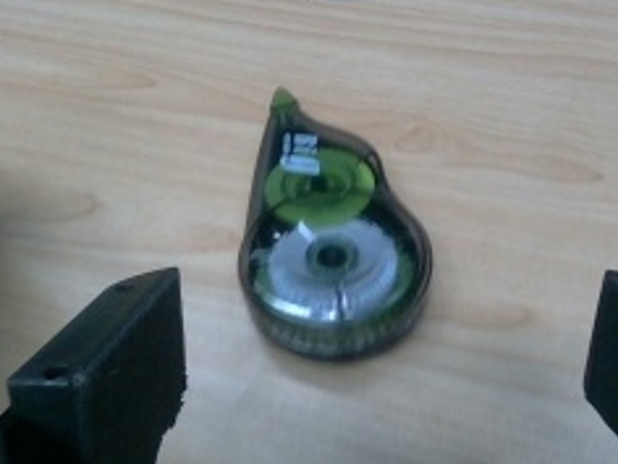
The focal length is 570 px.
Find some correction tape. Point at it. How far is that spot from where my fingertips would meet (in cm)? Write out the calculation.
Where the fingertips would meet: at (373, 313), depth ≈ 11.2 cm
Correction tape: at (336, 247), depth ≈ 14.4 cm
Ahead = object depth - fingertip depth = 14.4 - 11.2 = 3.2 cm
Right of the fingertips ≈ -0.7 cm
Down from the fingertips ≈ -1.5 cm
Distance = √(ahead² + right² + down²) = √(3.2² + (-0.7)² + (-1.5)²) = 3.6 cm
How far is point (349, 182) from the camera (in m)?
0.157
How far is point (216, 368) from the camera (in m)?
0.142
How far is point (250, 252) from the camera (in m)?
0.149
